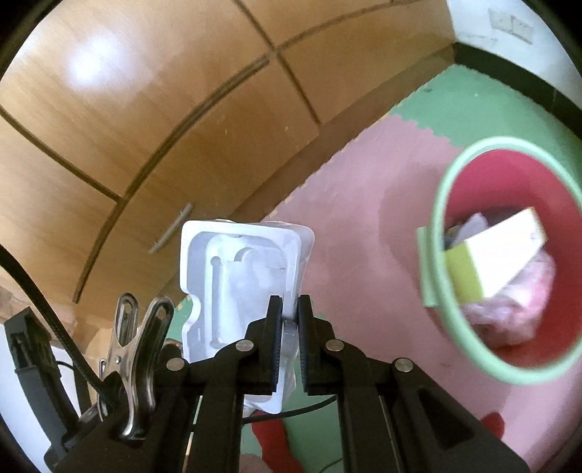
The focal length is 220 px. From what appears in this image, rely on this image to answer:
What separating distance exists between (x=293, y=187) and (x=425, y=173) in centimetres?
35.4

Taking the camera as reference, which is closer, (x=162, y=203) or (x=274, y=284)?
(x=274, y=284)

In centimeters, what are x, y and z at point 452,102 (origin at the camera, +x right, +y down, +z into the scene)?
(52.5, -45.9, 46.9)

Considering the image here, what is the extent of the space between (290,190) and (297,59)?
13.89 inches

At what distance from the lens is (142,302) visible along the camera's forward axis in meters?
0.533

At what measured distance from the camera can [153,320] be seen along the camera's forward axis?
7.2 cm

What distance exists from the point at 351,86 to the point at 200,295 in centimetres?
55.2

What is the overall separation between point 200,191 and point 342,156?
39.0cm

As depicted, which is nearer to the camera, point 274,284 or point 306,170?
point 274,284

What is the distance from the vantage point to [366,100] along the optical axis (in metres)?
0.513

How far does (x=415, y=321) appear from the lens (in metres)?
0.346

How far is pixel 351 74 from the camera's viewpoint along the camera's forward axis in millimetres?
408

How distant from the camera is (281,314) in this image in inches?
4.20

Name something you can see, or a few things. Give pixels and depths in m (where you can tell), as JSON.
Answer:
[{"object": "white moulded plastic tray", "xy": [240, 291], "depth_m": 0.140}, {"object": "bin", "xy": [442, 233]}, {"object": "pink foam mat", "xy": [357, 255], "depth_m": 0.457}]

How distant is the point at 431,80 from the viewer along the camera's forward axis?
0.543 metres

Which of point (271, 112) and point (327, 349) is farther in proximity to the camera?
point (271, 112)

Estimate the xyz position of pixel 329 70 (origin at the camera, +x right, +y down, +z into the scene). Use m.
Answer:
(0.087, -0.384, 0.380)

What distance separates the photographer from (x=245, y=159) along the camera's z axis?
0.441 metres
